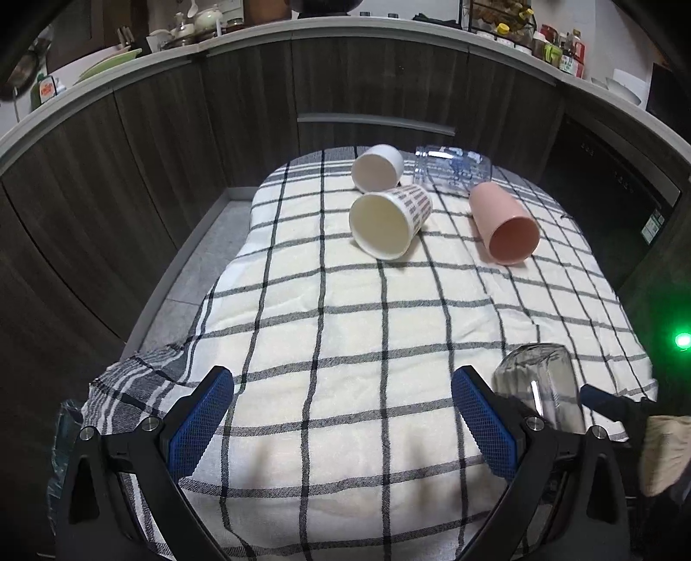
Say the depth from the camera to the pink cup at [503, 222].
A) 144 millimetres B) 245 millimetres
B
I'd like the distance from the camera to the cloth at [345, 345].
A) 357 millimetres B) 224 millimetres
B
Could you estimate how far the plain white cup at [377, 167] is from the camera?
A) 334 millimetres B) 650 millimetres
A
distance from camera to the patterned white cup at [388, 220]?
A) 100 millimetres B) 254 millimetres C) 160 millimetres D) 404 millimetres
B
